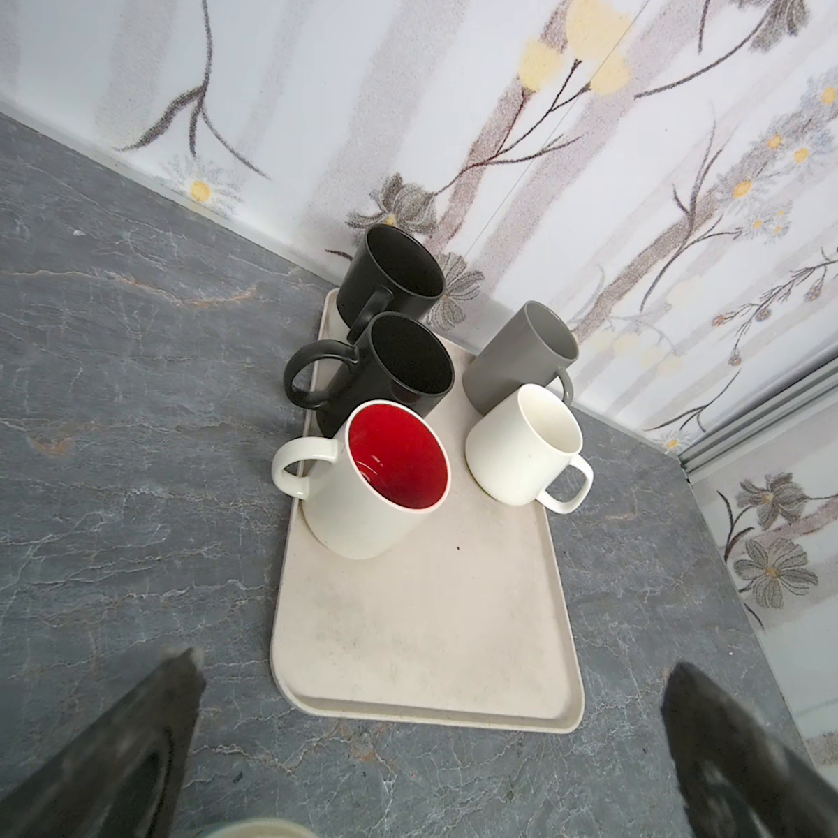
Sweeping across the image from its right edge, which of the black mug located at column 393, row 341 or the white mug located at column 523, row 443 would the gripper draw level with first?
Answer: the white mug
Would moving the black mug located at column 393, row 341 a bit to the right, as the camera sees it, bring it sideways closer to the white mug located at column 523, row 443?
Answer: yes
